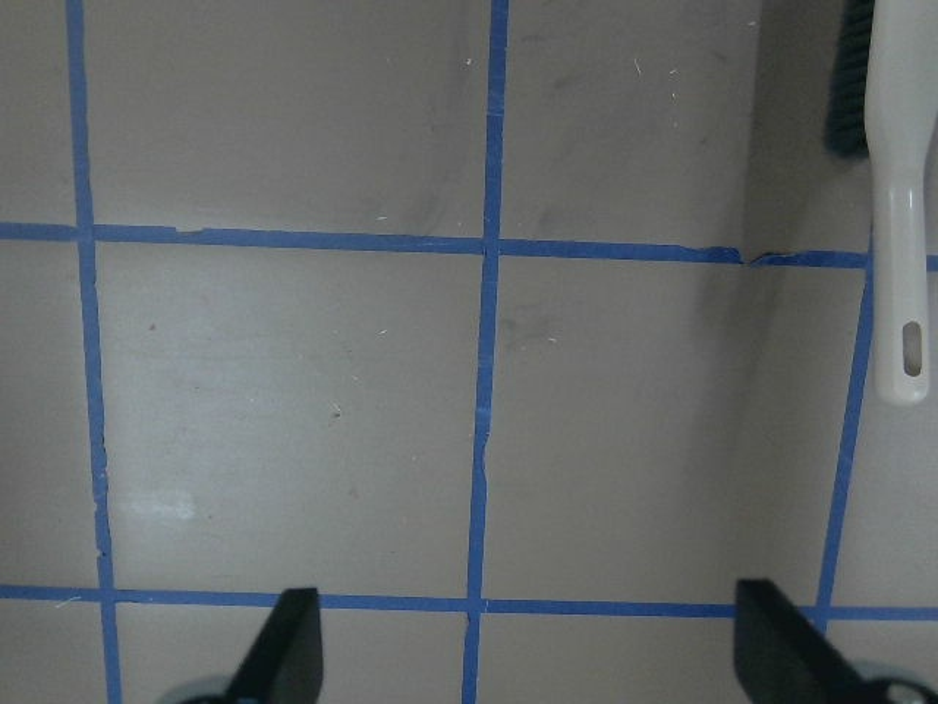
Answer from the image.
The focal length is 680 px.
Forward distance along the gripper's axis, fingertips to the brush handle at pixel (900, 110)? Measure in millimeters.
206 mm
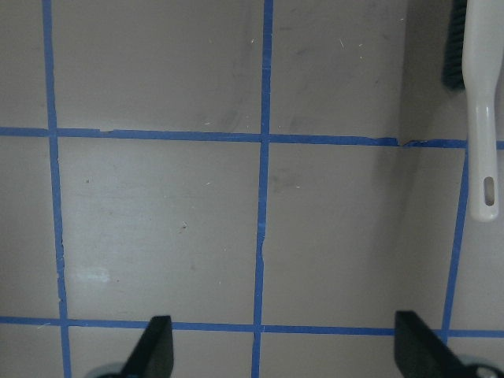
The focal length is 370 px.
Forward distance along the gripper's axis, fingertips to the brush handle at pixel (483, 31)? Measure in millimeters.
209 mm
